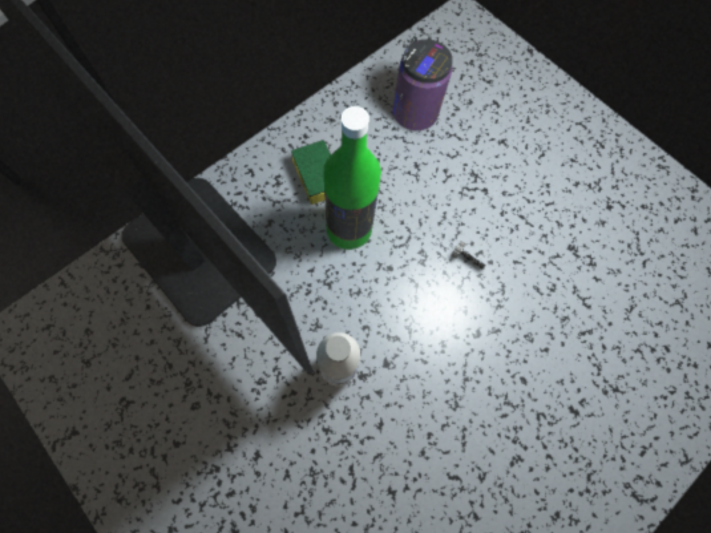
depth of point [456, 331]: 30.4 inches.
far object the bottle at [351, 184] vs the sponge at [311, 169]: The sponge.
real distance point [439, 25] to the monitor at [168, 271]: 27.4 inches.
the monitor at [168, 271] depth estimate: 30.6 inches.
